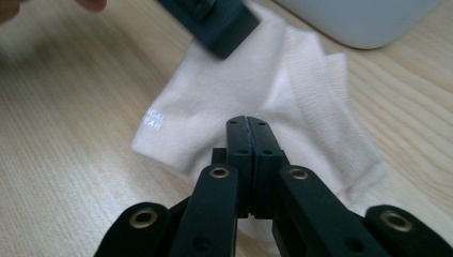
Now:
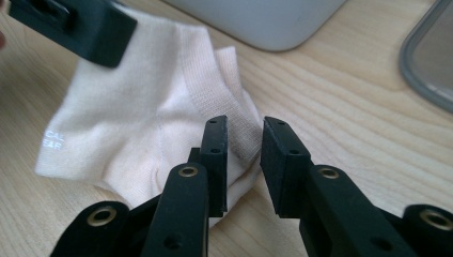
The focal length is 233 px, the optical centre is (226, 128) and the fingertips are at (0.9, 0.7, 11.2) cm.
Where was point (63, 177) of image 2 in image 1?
[154, 156]
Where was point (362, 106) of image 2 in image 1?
[449, 121]
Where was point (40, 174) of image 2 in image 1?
[134, 148]
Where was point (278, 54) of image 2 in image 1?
[360, 51]
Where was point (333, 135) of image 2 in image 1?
[418, 146]
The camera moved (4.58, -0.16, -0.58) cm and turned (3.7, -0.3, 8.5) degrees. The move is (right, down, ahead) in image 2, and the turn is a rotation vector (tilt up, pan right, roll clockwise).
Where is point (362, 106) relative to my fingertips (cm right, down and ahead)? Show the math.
Same point in image 1: (449, 121)
Lens distortion: small
Without the rotation = (449, 121) rotated by (-3.7, 0.3, -8.5) degrees = (448, 103)
Shift in x = 448 - 362 = 86 px
Pixels from centre = 448 - 226 = 222 px
Depth = (focal length * move right - pixels from centre * move ahead) / shift = (233 * 4.58 - 222 * (-0.58)) / 86 = (1067.14 - (-128.76)) / 86 = 1195.9 / 86 = 13.9 cm
Right of the camera = (x - centre x) * depth / focal length = (362 - 226) * 13.9 / 233 = 8.1 cm
Down from the camera = (y - centre y) * depth / focal length = (106 - 128) * 13.9 / 233 = -1.3 cm
Offset = (right, down, depth) - fingertips = (8.1, -1.3, 13.9) - (0.9, 0.7, 11.2) = (7.2, -2.0, 2.7) cm
Would the fingertips close on that exact spot? no
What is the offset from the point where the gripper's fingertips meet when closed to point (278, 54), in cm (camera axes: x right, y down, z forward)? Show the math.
Same point in image 1: (360, 51)
Lens distortion: small
Without the rotation = (360, 51) rotated by (-3.7, 0.3, -8.5) degrees = (347, 49)
Shift in x = 347 - 278 = 69 px
Pixels from centre = 347 - 226 = 121 px
Depth = (focal length * move right - pixels from centre * move ahead) / shift = (233 * 4.58 - 121 * (-0.58)) / 69 = (1067.14 - (-70.18)) / 69 = 1137.32 / 69 = 16.5 cm
Right of the camera = (x - centre x) * depth / focal length = (278 - 226) * 16.5 / 233 = 3.7 cm
Down from the camera = (y - centre y) * depth / focal length = (54 - 128) * 16.5 / 233 = -5.2 cm
Offset = (right, down, depth) - fingertips = (3.7, -5.2, 16.5) - (0.9, 0.7, 11.2) = (2.8, -5.9, 5.3) cm
Would the fingertips close on that exact spot? no
